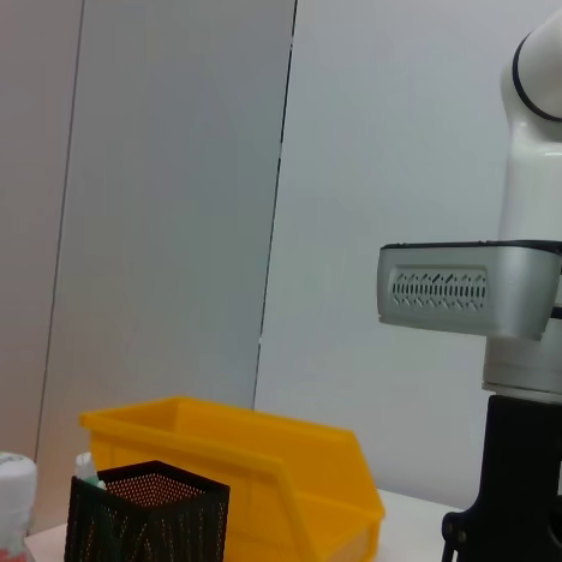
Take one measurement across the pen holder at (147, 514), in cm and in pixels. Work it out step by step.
Real size ≈ 9.7 cm
Edges: (69, 511), (227, 511)
Size in the image = 227 - 69 = 158 px
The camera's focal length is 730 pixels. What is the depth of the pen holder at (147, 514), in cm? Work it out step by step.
Depth = focal length * real size / size in the image = 730 * 9.7 / 158 = 44.8 cm
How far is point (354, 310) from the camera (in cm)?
94.4
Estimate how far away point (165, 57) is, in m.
0.75
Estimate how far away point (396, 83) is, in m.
0.94
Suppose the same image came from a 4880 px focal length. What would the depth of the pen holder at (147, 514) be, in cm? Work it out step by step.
Depth = focal length * real size / size in the image = 4880 * 9.7 / 158 = 299.6 cm
